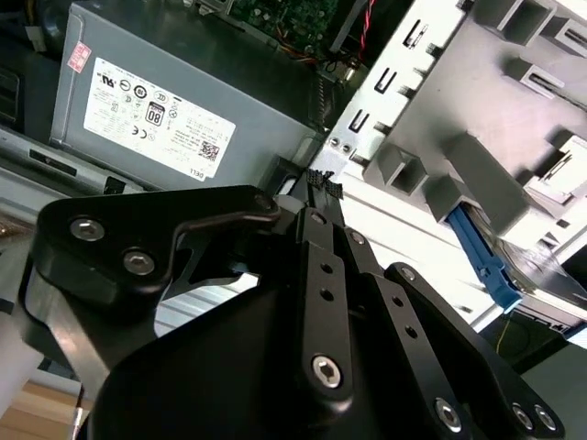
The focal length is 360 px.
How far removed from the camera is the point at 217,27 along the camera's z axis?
0.886 feet

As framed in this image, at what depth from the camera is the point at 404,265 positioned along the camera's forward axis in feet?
0.40

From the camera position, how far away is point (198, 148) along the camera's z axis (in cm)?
20.7

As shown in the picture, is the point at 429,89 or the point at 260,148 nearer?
the point at 260,148

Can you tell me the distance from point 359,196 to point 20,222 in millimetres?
410

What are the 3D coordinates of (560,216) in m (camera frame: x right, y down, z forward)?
(0.292, -0.002, 0.390)

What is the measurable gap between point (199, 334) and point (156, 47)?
0.531ft

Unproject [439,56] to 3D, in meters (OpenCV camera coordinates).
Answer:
(0.129, -0.142, 0.314)

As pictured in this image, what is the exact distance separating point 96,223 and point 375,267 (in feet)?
0.26

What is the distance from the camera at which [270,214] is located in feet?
0.37

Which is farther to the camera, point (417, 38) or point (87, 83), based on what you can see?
point (87, 83)

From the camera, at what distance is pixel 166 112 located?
0.644ft

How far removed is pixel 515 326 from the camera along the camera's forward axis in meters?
1.59

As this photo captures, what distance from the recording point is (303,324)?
71mm

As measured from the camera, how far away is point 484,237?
1.012ft

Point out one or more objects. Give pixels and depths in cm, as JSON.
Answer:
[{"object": "disk", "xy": [539, 276], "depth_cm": 28.4}]

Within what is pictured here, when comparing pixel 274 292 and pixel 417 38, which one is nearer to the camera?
pixel 274 292

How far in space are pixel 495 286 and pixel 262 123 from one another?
0.21 m
